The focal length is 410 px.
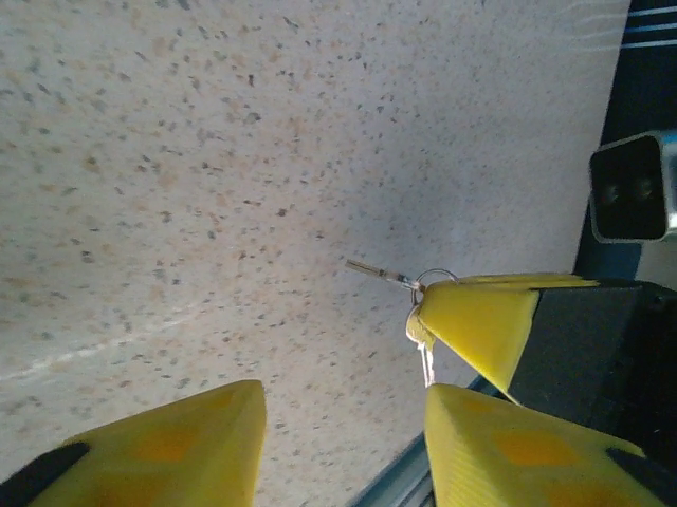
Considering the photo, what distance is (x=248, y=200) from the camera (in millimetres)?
146

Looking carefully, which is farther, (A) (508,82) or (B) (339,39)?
(A) (508,82)

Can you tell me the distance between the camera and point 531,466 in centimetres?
5.9

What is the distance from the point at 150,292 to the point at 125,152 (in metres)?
0.042

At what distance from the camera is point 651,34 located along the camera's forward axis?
0.518 m

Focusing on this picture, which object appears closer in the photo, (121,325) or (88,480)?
(88,480)

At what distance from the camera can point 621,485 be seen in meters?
0.054

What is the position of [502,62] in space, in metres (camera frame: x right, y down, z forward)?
(0.109, -0.126, 0.270)

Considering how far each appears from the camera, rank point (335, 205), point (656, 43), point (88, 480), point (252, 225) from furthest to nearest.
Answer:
point (656, 43)
point (335, 205)
point (252, 225)
point (88, 480)

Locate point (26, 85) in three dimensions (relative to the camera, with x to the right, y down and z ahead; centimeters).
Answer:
(-7.1, -3.8, 9.3)

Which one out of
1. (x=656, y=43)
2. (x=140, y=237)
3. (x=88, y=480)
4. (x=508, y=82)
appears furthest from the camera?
(x=656, y=43)

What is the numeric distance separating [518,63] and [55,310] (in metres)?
0.312

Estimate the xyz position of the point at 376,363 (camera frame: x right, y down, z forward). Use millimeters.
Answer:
(22, 64, 238)

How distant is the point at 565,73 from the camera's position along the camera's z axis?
0.370 meters

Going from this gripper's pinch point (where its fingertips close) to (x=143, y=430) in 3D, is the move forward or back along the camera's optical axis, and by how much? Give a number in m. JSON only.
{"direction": "back", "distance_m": 0.025}

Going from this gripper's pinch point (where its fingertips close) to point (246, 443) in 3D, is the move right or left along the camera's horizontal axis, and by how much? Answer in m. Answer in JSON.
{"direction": "left", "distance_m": 0.019}

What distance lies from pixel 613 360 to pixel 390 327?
12.1 centimetres

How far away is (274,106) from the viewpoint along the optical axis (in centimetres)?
14.5

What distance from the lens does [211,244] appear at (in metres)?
0.139

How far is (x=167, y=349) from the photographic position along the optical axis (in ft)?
0.444

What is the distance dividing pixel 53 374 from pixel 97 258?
0.111 ft

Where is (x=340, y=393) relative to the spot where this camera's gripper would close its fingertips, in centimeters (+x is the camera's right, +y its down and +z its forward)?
(0.0, 4.0, 12.5)

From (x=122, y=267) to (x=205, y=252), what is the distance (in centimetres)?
2.7

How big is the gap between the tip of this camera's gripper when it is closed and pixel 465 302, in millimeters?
72

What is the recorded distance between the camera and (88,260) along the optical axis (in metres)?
0.111

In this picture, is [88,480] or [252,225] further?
[252,225]

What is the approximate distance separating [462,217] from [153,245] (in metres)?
0.210
